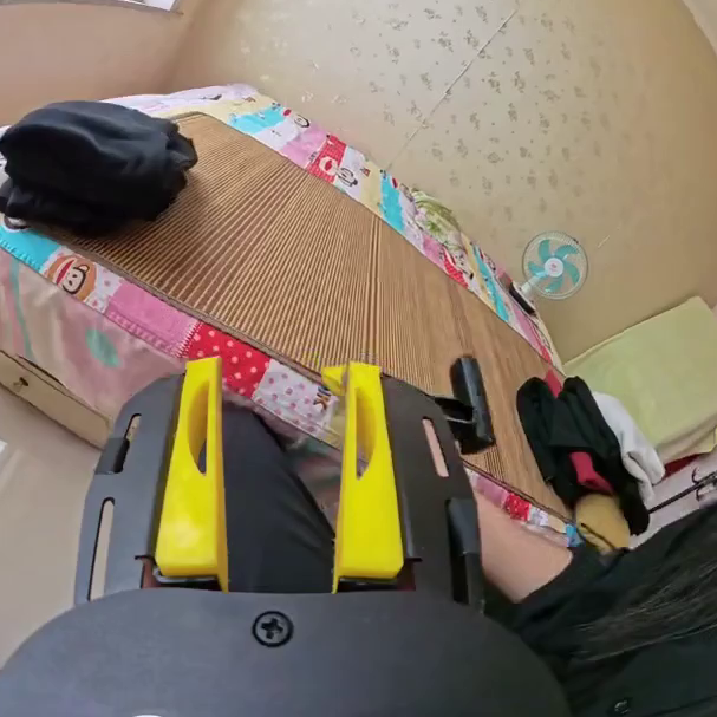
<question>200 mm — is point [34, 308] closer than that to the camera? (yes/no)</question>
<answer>No.</answer>
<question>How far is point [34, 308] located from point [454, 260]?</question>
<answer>Approximately 1482 mm.</answer>
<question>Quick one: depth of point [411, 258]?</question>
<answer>I'd estimate 1097 mm.</answer>
